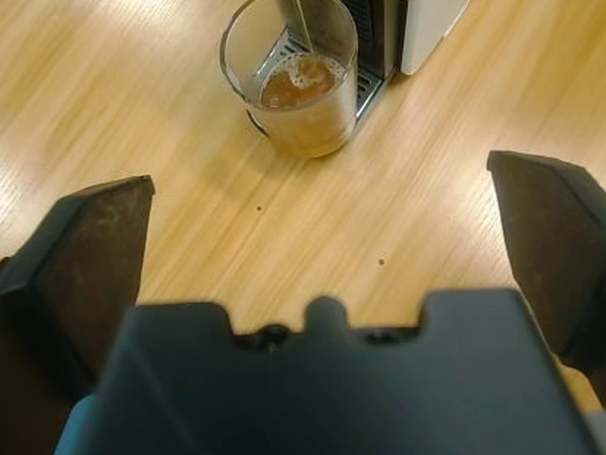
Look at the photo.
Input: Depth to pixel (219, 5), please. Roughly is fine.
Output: 36 centimeters
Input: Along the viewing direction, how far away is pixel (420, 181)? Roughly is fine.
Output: 31 centimeters
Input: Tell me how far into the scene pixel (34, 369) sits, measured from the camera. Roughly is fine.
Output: 8 centimeters
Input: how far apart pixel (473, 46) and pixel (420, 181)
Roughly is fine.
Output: 11 centimeters
